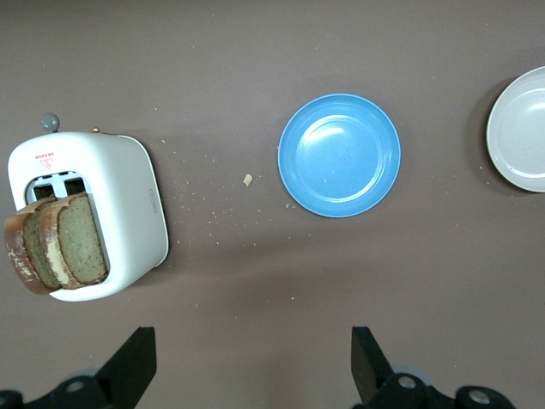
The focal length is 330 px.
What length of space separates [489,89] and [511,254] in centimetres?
28.5

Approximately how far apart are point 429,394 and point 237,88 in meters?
0.53

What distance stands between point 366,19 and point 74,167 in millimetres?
487

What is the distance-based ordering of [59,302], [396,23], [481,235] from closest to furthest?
[396,23], [481,235], [59,302]

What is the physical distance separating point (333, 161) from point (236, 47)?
246mm

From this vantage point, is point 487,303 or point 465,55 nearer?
point 465,55

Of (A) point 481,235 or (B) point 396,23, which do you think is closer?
(B) point 396,23

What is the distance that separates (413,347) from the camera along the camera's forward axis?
0.60 m

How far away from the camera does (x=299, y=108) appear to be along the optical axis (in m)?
0.54

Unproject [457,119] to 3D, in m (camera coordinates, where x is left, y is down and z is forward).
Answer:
(-0.308, -0.140, 0.547)

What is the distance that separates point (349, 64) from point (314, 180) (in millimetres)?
197

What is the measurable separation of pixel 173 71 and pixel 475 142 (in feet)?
1.70

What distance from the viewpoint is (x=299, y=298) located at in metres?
0.59

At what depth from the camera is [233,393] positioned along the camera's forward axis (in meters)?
0.62

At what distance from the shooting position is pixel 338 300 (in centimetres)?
59.3

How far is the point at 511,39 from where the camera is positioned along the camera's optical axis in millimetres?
529

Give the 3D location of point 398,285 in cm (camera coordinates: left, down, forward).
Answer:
(-22.4, 14.4, 58.6)

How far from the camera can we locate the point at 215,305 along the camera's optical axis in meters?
0.60

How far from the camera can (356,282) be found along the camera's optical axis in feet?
1.93

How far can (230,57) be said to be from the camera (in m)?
0.55

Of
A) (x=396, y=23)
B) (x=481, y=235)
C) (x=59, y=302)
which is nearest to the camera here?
(x=396, y=23)

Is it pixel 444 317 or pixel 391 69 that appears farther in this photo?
pixel 444 317

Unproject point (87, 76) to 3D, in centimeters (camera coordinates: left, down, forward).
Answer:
(31.0, -21.5, 55.9)
